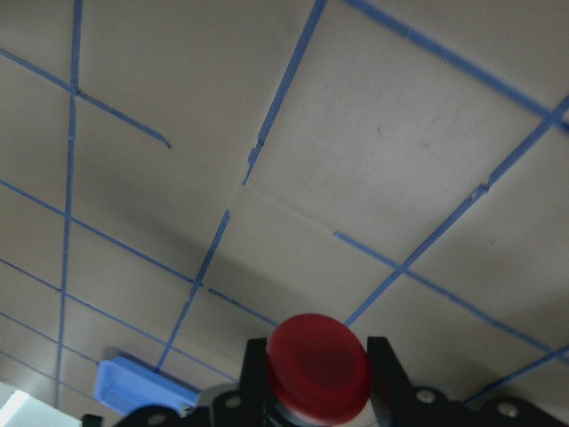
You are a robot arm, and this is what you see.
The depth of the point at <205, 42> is 0.429 metres.
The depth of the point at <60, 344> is 0.995 metres.
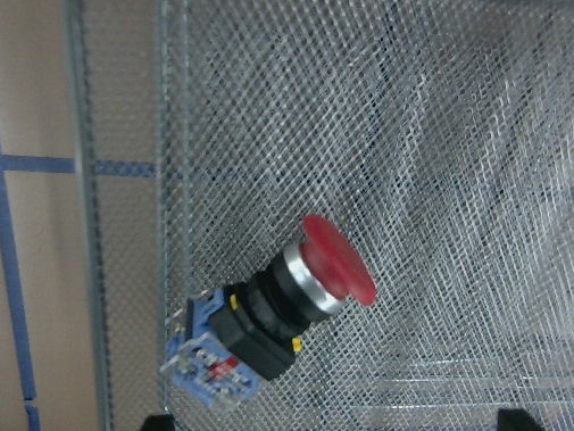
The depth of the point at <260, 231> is 0.337 metres.
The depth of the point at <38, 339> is 0.389 metres.
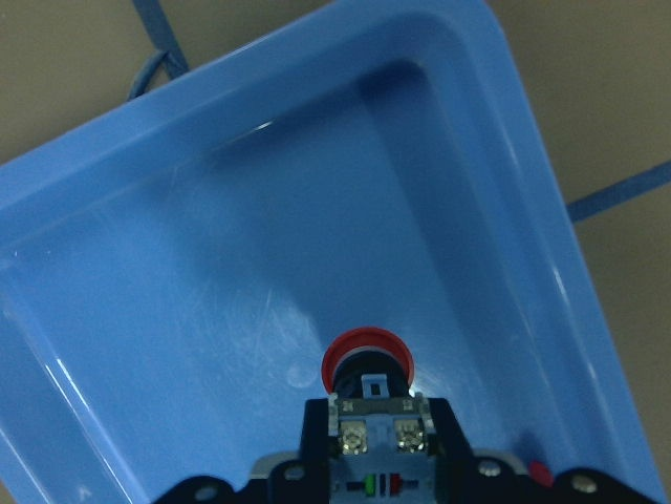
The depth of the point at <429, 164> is 0.220 metres.
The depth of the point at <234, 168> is 0.220 metres.
